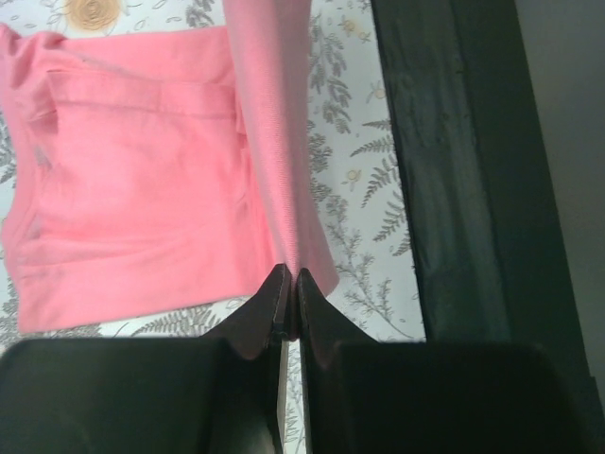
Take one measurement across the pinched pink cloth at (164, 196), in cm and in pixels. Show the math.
Real span ≈ 23.0 cm
Endpoints: (146, 34), (177, 307)
Span in pixels = √((177 - 146)² + (307 - 34)²) = 275 px
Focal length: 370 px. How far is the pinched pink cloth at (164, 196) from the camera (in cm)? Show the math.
Distance = focal length · real span / span in pixels = 370 · 23.0 / 275 = 30.9 cm
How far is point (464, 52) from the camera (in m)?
0.310
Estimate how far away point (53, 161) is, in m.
0.304
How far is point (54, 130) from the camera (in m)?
0.305
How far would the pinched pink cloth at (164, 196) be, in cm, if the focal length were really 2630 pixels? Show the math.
Distance = focal length · real span / span in pixels = 2630 · 23.0 / 275 = 220.0 cm
